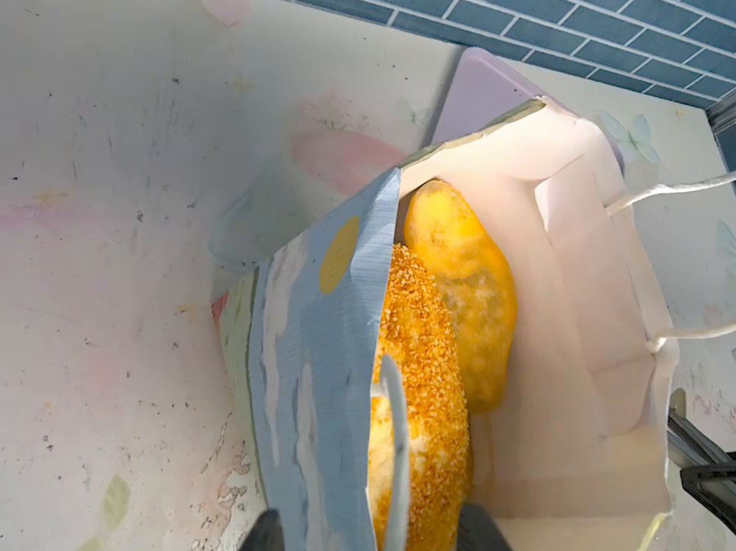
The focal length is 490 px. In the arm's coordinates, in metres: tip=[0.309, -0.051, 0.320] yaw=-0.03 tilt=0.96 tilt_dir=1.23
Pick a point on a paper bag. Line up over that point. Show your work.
Paper bag: pixel (595, 284)
Going straight down, the gripper lands at: (187, 497)
Offset right in the image ≈ 0.142 m
Offset up in the image ≈ 0.085 m
Image right, in the arm's axes = (cos(yaw), sin(yaw)) = (cos(-0.03), sin(-0.03)) = (1.000, -0.030)
Image up, in the arm's axes = (-sin(yaw), cos(yaw)) = (0.030, 1.000)
Move = offset right × image right + offset up × image up = 0.142 × (1.000, -0.030) + 0.085 × (0.030, 1.000) = (0.145, 0.081) m
Goal = tip + move = (0.309, -0.051) + (0.145, 0.081) = (0.454, 0.030) m
Length of the move = √(0.145² + 0.081²) = 0.166 m
Lined up before the move (within 0.02 m)? 0.166 ≥ 0.02, so no
